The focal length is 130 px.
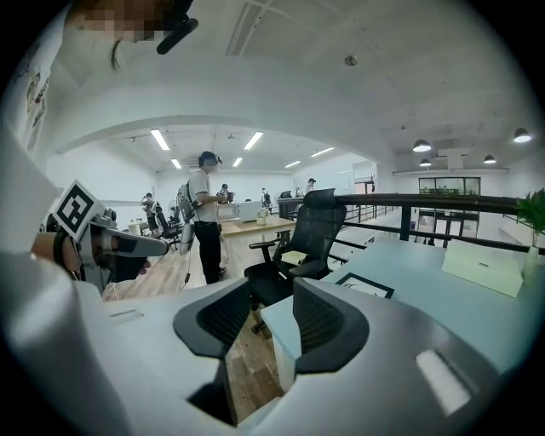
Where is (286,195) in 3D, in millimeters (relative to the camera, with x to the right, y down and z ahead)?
(310, -429, 2673)

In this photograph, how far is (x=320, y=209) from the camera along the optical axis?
1059mm

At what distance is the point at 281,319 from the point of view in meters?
0.245

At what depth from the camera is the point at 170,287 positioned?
4.311 feet

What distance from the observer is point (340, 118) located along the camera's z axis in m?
2.257

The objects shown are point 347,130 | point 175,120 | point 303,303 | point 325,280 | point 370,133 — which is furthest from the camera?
point 370,133

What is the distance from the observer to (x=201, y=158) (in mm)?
1358

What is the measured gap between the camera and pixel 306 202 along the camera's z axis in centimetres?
118.8

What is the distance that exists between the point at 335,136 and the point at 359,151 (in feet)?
3.541

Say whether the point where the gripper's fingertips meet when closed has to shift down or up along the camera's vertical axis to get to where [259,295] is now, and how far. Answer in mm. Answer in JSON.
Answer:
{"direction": "down", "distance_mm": 453}

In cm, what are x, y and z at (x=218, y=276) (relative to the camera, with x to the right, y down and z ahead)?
(-71.3, 81.0, 155.3)

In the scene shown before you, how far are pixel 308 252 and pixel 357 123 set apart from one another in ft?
11.807

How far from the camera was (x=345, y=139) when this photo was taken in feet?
8.106

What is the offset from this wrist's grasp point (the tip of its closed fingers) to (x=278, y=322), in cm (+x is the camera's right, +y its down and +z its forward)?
(2.1, 18.5, 13.2)

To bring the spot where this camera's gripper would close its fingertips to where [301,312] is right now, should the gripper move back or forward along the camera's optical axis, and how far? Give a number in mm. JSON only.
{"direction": "back", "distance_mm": 29}

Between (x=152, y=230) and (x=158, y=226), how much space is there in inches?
9.29

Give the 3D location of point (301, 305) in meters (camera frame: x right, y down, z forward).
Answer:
(0.021, 0.062, 0.077)

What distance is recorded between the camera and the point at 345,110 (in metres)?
2.240

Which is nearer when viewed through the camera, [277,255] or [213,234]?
[277,255]

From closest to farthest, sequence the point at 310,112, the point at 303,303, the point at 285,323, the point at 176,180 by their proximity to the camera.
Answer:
the point at 303,303 → the point at 285,323 → the point at 310,112 → the point at 176,180

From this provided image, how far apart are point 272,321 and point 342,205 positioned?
0.909 metres

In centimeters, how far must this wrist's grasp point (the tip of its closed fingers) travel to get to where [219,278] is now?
177.8

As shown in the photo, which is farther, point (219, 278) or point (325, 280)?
point (219, 278)

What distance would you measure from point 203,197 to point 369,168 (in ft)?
17.987

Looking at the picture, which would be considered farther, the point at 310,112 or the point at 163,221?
the point at 163,221

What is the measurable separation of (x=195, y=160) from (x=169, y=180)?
4.430ft

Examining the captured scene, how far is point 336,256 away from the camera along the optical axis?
44.65 inches
